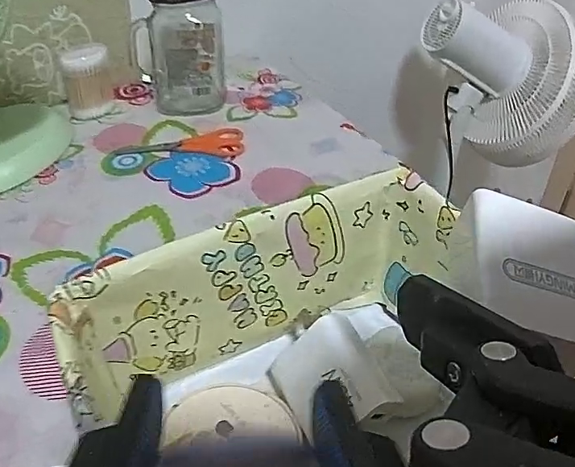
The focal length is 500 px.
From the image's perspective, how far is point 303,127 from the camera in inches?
19.64

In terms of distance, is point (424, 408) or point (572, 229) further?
point (424, 408)

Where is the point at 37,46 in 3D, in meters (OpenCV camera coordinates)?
(-0.294, -0.231, 0.511)

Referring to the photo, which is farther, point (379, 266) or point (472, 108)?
point (472, 108)

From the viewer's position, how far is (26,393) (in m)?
0.255

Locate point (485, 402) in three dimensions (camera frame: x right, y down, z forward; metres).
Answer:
(0.035, 0.029, 0.078)

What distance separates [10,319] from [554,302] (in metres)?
0.321

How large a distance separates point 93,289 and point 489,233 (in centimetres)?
15.4

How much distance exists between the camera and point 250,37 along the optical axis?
25.62 inches

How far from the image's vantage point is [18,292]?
1.040ft

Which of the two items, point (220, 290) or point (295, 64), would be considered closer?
point (220, 290)

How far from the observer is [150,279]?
209 millimetres

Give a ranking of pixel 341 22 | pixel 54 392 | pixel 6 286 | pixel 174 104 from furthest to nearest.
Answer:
pixel 341 22 → pixel 174 104 → pixel 6 286 → pixel 54 392

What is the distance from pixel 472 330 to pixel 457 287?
0.027 m

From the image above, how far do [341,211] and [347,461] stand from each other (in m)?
0.178

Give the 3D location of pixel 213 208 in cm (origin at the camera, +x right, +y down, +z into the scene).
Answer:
(-5.9, -2.0, 39.3)

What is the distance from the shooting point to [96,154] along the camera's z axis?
1.512 ft

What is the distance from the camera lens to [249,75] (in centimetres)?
60.9

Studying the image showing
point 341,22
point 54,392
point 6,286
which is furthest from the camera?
point 341,22

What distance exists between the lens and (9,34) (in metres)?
0.484

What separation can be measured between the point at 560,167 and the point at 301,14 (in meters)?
0.888

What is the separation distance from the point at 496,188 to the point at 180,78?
0.988 m

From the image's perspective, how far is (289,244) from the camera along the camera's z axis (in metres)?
0.243
